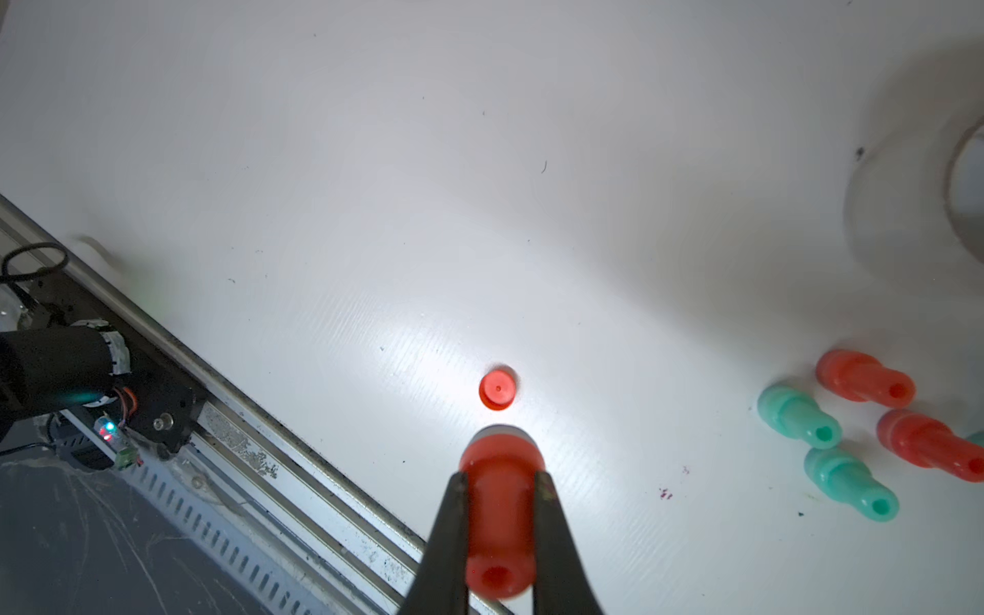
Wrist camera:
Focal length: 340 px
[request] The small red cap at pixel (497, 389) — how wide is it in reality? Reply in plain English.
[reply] Approximately 2.7 cm.
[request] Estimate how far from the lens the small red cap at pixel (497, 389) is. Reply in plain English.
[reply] 24.2 cm or so.
